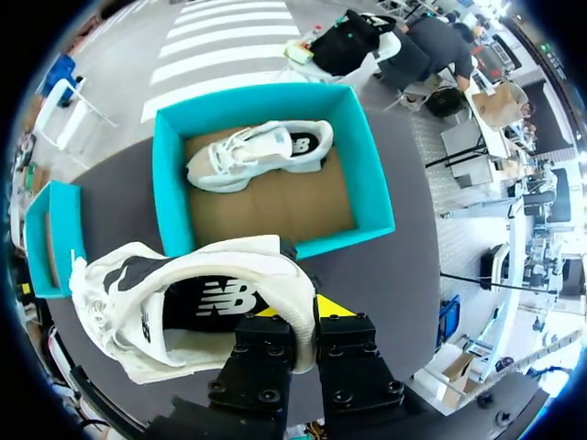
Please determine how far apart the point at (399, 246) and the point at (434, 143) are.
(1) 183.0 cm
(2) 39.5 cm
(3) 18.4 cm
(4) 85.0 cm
(1) 183.0 cm
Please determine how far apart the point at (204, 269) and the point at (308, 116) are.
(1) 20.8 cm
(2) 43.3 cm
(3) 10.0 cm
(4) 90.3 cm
(2) 43.3 cm
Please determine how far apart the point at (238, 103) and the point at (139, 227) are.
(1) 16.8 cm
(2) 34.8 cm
(2) 34.8 cm
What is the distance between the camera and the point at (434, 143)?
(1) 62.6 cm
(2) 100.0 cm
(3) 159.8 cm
(3) 159.8 cm
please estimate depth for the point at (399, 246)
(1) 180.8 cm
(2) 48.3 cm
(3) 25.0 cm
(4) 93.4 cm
(2) 48.3 cm
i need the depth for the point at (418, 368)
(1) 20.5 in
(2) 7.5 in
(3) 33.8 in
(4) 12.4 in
(1) 20.5 in
